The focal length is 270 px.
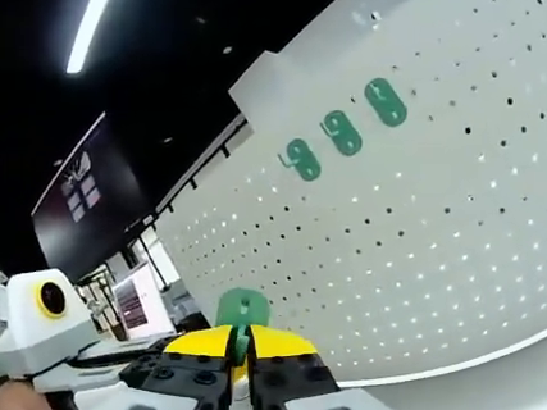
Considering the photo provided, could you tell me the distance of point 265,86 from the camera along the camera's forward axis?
2.888m

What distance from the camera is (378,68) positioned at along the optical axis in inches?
8.16

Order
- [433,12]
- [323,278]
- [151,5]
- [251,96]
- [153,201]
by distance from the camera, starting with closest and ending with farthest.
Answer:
[433,12] < [323,278] < [153,201] < [151,5] < [251,96]

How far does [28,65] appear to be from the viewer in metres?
1.263

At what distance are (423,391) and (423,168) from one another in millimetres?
265

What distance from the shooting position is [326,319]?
323 millimetres

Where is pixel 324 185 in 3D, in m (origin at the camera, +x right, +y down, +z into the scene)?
(0.053, -0.020, 0.273)

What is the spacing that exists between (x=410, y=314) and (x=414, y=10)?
30.0 cm

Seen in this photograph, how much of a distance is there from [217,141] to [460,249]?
13.129 feet

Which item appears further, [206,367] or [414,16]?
[414,16]

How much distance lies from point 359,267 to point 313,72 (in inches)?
108.47

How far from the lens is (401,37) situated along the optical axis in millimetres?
185

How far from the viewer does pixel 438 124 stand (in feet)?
0.640

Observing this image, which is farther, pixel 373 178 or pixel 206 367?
pixel 373 178

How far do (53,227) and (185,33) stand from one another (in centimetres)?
222.5

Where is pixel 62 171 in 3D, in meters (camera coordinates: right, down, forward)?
(-0.683, -0.110, 0.683)

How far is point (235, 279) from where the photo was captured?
396 millimetres

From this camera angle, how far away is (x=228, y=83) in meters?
3.056

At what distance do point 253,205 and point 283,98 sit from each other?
2764 mm

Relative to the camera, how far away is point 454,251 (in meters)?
0.216

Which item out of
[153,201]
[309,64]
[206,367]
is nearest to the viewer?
[206,367]

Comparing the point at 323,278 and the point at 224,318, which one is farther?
the point at 323,278

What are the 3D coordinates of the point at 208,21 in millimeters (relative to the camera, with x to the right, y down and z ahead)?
(-564, -1758, 2099)
